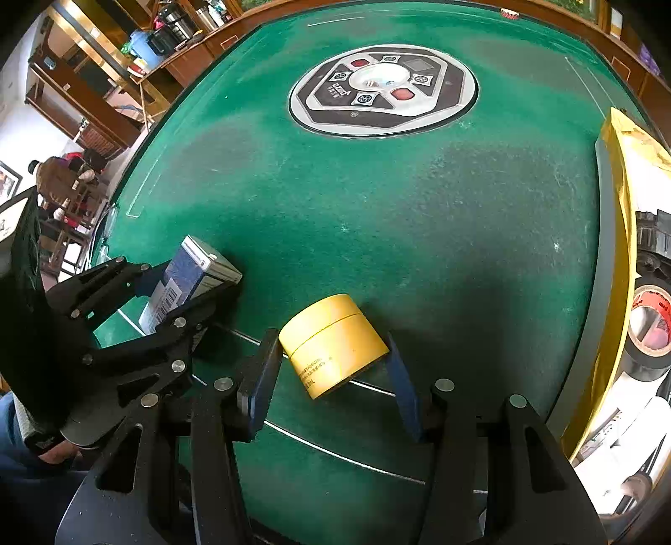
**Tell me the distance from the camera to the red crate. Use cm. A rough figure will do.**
No red crate in view, so I can't say.

**the depth at the point at [176, 99]? Use cm. A rough figure will do.**
Roughly 34 cm from the viewpoint.

**Does the yellow round jar sit beyond the 4 cm mark from the camera? True or false?**
True

